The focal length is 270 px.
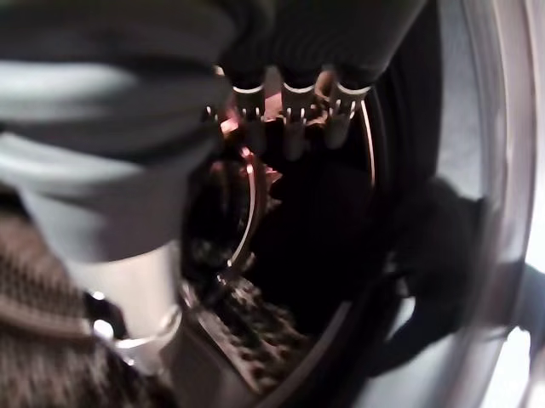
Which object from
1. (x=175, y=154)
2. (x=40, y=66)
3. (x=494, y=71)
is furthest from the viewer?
(x=494, y=71)

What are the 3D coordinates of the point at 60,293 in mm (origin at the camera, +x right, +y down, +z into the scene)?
(-124, 48, 168)

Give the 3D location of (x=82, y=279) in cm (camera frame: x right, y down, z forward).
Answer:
(-5.1, 1.8, 7.8)

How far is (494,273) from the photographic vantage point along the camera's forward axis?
13.8 cm

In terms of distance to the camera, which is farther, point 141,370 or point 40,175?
point 141,370

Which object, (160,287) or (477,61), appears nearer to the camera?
(160,287)

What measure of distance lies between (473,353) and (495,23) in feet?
0.53

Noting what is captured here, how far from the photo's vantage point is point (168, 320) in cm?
9.5

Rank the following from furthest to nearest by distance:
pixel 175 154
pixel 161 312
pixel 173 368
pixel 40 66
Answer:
pixel 173 368
pixel 161 312
pixel 175 154
pixel 40 66

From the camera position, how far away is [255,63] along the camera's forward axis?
0.236ft

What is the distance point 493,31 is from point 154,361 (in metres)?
0.21

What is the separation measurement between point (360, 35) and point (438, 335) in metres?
0.15

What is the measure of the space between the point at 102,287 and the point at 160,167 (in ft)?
0.14

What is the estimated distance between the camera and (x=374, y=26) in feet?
0.21

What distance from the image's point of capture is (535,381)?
0.390ft

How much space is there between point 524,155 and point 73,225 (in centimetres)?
19.3

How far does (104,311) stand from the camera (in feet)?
0.28

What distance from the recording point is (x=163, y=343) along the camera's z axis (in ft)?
0.33

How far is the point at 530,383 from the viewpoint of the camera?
119 mm

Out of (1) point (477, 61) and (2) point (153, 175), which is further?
(1) point (477, 61)

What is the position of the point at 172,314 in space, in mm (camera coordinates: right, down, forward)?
(-31, 34, 95)

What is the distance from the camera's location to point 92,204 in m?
0.06

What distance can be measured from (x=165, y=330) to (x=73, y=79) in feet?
0.27
